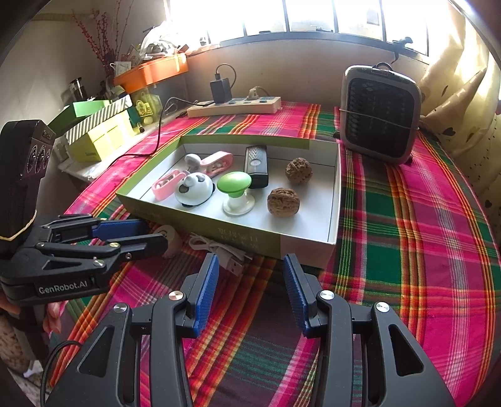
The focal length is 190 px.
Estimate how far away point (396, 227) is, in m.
0.151
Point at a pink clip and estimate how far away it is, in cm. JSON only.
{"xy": [164, 187], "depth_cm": 21.9}
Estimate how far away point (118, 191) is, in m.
0.196
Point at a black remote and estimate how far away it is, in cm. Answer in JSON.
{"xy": [256, 157], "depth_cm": 21.9}
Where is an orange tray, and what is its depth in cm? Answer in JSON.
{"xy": [153, 71], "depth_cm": 41.4}
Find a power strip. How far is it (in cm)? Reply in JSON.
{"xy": [265, 105], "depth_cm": 39.3}
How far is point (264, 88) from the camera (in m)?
0.510
